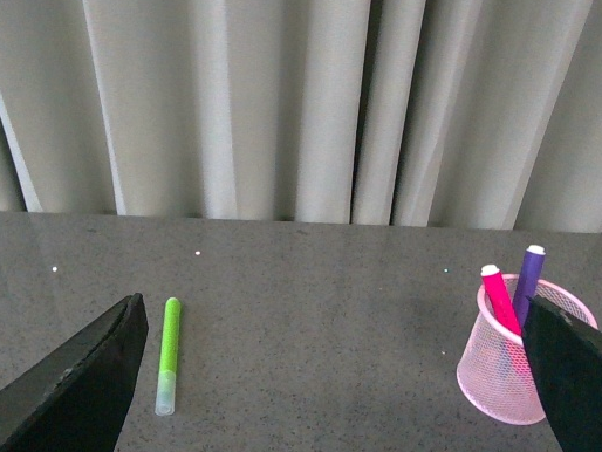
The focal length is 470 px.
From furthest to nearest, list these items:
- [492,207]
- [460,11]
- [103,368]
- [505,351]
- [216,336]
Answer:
1. [492,207]
2. [460,11]
3. [216,336]
4. [505,351]
5. [103,368]

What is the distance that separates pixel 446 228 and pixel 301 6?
36.1 centimetres

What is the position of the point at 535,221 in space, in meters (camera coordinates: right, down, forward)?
(0.352, -0.006, 0.707)

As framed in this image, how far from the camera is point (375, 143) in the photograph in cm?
60.5

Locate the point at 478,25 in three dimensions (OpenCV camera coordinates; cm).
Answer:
(20.4, -23.1, 53.5)

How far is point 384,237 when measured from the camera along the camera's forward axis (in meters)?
0.646

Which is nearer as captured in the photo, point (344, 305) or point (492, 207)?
point (344, 305)

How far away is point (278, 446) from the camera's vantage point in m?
0.372

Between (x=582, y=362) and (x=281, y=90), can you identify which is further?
(x=281, y=90)

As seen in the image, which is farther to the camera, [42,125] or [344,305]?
[42,125]

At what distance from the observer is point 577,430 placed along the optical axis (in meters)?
0.086

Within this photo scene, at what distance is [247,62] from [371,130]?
0.581 feet

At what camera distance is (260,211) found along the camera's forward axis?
2.200 ft

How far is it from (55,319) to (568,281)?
0.598 metres

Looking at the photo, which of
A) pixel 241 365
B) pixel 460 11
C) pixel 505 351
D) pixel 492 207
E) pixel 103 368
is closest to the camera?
pixel 103 368

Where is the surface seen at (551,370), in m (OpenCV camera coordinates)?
(0.049, 0.028, 0.092)

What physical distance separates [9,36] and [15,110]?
0.086m

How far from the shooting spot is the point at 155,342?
0.455 metres

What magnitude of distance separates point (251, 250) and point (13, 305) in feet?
0.896

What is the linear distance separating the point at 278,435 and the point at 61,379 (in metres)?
0.344

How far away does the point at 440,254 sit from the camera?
2.030ft

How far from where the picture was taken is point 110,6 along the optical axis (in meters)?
0.497

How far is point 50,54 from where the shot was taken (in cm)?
55.0
